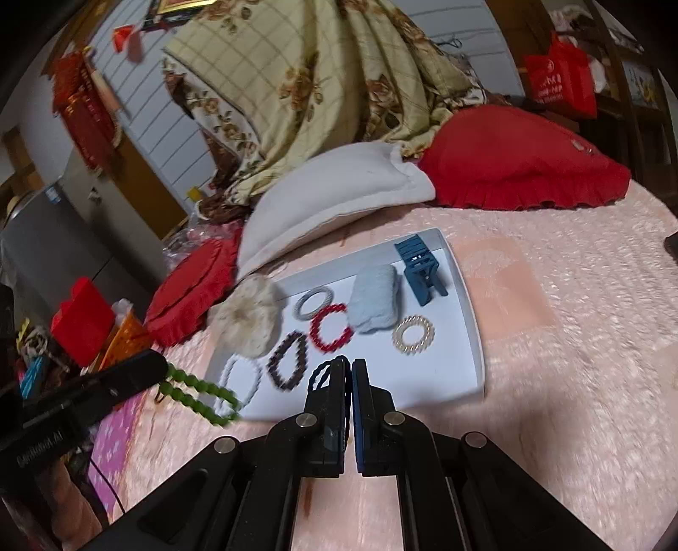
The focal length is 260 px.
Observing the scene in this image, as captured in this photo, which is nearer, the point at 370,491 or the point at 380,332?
the point at 370,491

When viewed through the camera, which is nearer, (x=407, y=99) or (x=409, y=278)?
(x=409, y=278)

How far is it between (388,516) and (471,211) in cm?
37.9

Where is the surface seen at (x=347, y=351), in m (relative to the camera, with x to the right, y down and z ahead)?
(0.006, 0.054, 0.277)

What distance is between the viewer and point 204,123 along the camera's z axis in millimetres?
738

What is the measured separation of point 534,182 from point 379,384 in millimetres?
341

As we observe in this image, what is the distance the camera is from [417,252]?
256mm

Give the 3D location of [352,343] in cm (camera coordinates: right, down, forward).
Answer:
(1.2, 4.6, 28.1)

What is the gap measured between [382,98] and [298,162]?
1.189 ft

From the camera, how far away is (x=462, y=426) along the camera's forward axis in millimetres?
172

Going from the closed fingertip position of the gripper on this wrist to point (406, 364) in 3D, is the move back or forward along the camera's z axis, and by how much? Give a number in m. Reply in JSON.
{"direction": "forward", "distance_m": 0.105}

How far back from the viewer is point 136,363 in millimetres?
108

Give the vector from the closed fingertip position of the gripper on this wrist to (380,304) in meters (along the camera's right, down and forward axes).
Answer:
(0.037, -0.034, 0.124)

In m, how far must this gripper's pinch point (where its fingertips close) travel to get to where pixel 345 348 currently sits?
0.152

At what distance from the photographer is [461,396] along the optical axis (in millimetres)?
188

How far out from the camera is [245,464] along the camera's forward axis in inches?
2.43

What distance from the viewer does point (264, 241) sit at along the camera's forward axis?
0.458 metres

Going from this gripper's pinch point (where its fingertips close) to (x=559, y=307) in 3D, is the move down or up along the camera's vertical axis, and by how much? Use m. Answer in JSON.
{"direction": "up", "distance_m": 0.031}

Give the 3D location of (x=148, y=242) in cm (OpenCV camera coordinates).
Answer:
(-126.7, -38.7, 134.8)

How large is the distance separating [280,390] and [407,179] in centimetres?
34.3

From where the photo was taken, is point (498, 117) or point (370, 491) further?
point (498, 117)

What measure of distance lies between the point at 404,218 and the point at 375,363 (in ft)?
0.809

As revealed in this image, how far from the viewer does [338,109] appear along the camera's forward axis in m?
0.646

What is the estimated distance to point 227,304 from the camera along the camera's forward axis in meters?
0.368

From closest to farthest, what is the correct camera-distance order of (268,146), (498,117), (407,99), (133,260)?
(498,117), (407,99), (268,146), (133,260)

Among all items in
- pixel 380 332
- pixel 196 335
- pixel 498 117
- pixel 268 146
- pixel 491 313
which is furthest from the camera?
pixel 268 146

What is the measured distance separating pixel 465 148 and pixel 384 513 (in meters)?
0.483
